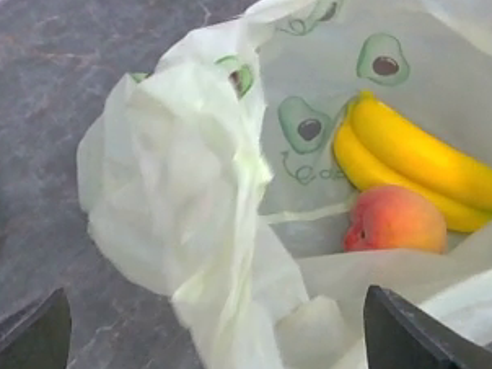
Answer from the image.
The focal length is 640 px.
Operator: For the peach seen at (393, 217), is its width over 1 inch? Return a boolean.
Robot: True
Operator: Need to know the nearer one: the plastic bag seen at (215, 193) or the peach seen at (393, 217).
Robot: The plastic bag
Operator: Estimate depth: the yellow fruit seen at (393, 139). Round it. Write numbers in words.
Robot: Twenty inches
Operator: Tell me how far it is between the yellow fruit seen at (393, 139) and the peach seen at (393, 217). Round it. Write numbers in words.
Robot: Three inches
